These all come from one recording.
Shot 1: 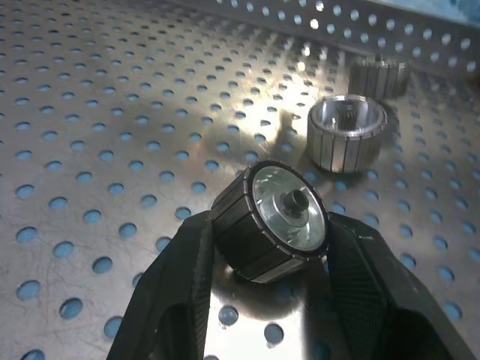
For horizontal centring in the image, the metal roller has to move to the left.
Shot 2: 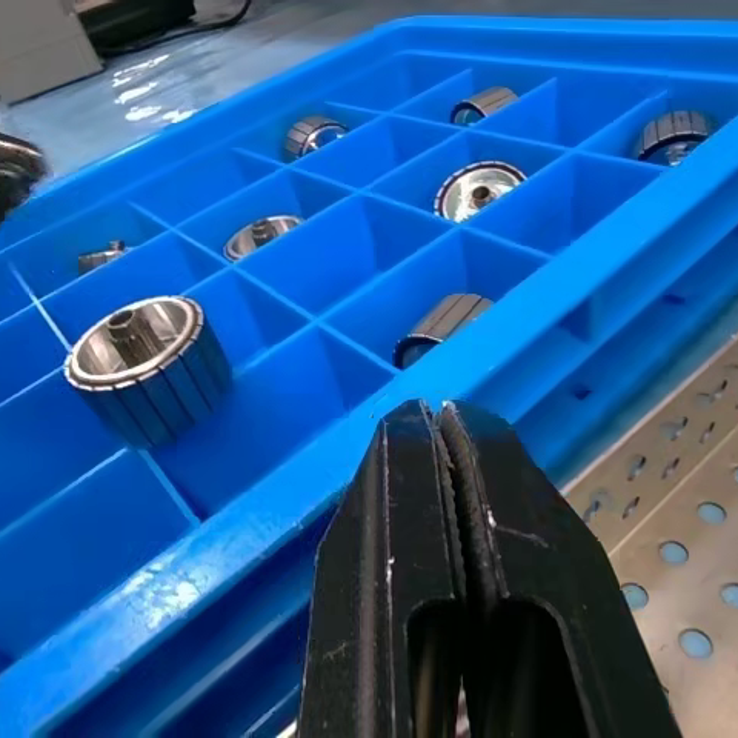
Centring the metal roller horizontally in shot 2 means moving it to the right.
